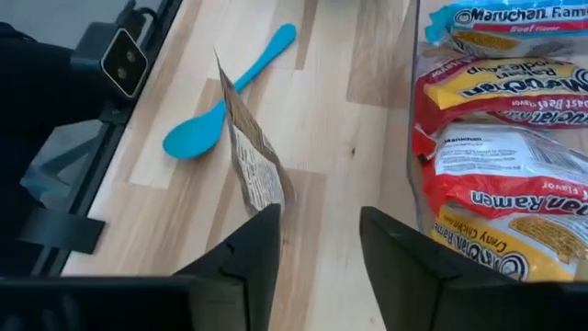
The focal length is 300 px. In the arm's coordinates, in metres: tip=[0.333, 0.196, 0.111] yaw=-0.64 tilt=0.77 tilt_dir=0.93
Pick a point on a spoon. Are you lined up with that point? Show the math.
Spoon: at (190, 139)
Going straight down, the gripper lands at: (307, 258)
Gap right in the image ~ -0.094 m
Gap up in the image ~ 0.092 m
Image right, in the arm's axes = (cos(yaw), sin(yaw)) = (cos(-0.64), sin(-0.64)) = (0.802, -0.597)
Image up, in the arm's axes = (-sin(yaw), cos(yaw)) = (0.597, 0.802)
Move = gap right * image right + gap up * image up = -0.094 * (0.802, -0.597) + 0.092 * (0.597, 0.802) = (-0.020, 0.130) m
Target = tip + move = (0.333, 0.196) + (-0.020, 0.130) = (0.313, 0.326) m
Length of the move = sqrt((-0.020)**2 + 0.130**2) = 0.132 m
Lined up (within 0.02 m)? 0.132 >= 0.02, so no
